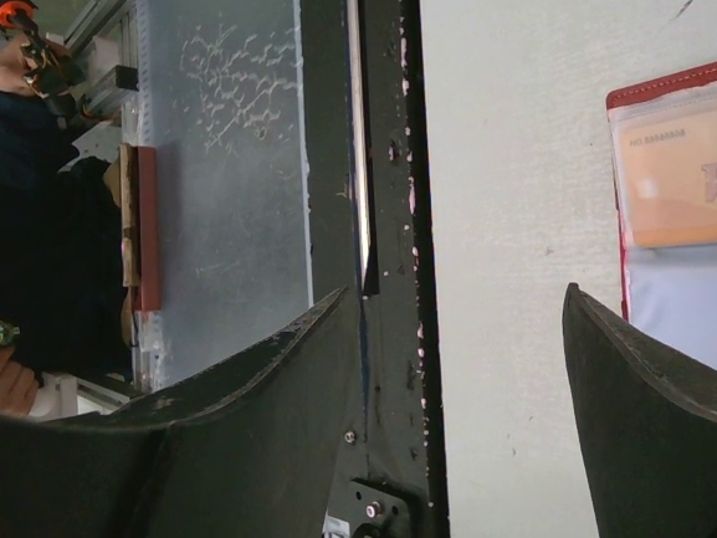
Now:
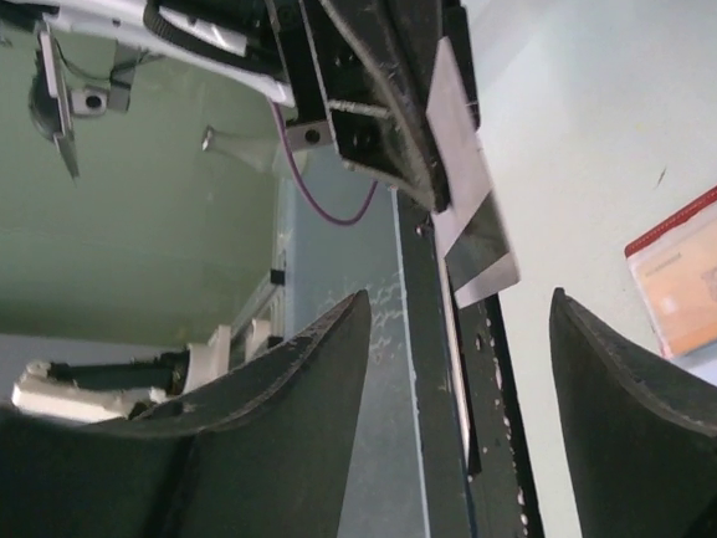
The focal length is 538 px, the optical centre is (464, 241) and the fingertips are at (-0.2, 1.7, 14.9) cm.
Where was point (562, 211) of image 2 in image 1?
[531, 14]
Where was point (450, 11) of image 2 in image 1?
out of view
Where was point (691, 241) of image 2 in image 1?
[704, 119]
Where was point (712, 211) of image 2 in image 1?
out of view
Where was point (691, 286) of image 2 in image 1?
[684, 175]
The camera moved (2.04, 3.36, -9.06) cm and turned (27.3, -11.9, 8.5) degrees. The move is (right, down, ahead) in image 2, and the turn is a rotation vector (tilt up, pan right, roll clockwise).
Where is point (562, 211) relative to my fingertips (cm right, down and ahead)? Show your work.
In image 1: (531, 14)
Lens distortion: small
Corrected for the turn = (531, 14) rotated by (-27.3, 11.9, -8.5) degrees = (625, 264)
Shift in x = 625 - 562 = 63 px
Pixels from centre = 625 - 464 = 161 px
Depth = (focal length × move right - pixels from centre × move ahead) / shift = (538 × 2.04 - 161 × (-9.06)) / 63 = (1097.52 - (-1458.66)) / 63 = 2556.18 / 63 = 40.6 cm
Right of the camera = (x - centre x) × depth / focal length = (562 - 464) × 40.6 / 538 = 7.4 cm
Down from the camera = (y - centre y) × depth / focal length = (211 - 241) × 40.6 / 538 = -2.3 cm
From the fingertips = (right, down, depth) - fingertips = (7.4, -2.3, 40.6) - (-0.2, 1.7, 14.9) = (7.6, -4.0, 25.7) cm
If I closed now, would that point be between the fingertips? no
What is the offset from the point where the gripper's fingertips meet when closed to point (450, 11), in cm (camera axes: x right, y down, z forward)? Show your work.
In image 1: out of view, so can't triangulate
Depth by eye ≈ 20.3 cm
Right of the camera = (x - centre x) × depth / focal length = (450 - 464) × 20.3 / 538 = -0.5 cm
Down from the camera = (y - centre y) × depth / focal length = (11 - 241) × 20.3 / 538 = -8.7 cm
From the fingertips = (right, down, depth) - fingertips = (-0.5, -8.7, 20.3) - (-0.2, 1.7, 14.9) = (-0.3, -10.4, 5.4) cm
If I closed now, would that point be between the fingertips? no
